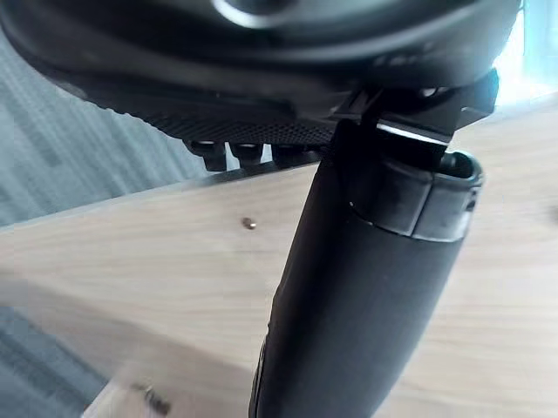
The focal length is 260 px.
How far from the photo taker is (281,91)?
46 millimetres

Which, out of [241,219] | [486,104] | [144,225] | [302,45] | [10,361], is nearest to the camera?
[302,45]

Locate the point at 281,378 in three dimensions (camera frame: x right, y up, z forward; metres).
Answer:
(-0.002, -0.038, 0.064)

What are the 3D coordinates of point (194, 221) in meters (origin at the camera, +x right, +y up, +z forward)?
(-0.068, 0.001, 0.189)

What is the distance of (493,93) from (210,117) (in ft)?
0.221

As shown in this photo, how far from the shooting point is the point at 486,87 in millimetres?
62

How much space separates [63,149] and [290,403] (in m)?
0.825

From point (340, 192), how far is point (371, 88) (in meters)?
0.020

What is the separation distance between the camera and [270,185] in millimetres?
157

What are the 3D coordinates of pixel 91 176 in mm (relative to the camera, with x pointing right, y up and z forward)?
(-517, 122, 682)

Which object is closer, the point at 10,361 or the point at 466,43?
the point at 466,43

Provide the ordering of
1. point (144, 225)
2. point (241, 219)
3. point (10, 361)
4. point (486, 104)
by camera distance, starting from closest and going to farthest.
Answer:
1. point (486, 104)
2. point (241, 219)
3. point (144, 225)
4. point (10, 361)

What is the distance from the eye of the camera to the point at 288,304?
0.059 m

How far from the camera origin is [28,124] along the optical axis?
0.582 meters

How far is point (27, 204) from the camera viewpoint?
0.569 m

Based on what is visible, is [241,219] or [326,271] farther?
[241,219]

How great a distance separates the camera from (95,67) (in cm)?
4.2

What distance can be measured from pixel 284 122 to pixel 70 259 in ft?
0.918

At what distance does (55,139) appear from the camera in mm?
624

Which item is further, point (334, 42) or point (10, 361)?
point (10, 361)

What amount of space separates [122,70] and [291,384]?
0.238 feet

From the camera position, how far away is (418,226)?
0.046 m

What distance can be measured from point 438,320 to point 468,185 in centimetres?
23.5
